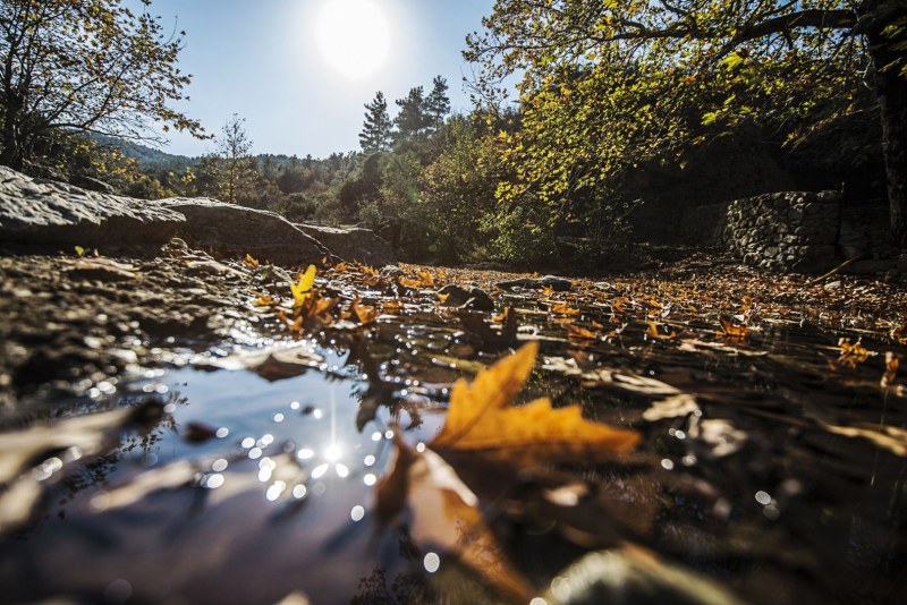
**Question:** What's the z-distance of the rock @ (244, 231) from the camera (metres)? Return JSON.
**Answer:** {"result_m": 3.32}

